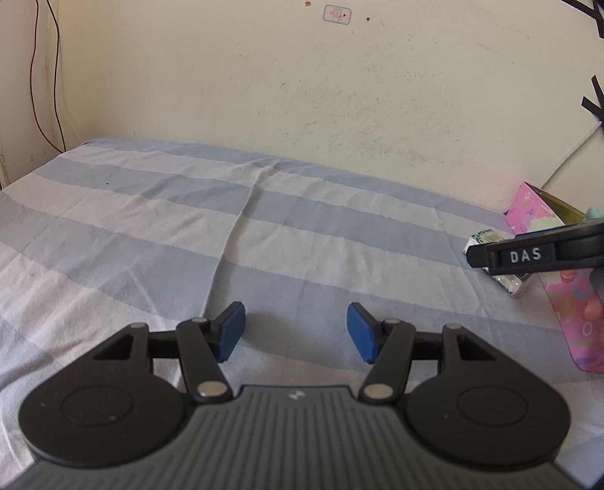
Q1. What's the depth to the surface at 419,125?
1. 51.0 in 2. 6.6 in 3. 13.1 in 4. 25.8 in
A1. 3

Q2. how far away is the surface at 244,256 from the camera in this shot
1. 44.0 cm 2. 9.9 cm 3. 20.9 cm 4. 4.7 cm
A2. 3

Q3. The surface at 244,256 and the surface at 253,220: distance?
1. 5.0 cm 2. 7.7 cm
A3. 1

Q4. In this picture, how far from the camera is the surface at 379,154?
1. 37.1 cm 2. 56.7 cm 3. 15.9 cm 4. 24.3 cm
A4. 1

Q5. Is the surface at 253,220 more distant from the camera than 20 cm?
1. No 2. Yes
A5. 2

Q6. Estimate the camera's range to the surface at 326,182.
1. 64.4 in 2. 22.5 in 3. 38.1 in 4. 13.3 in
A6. 4

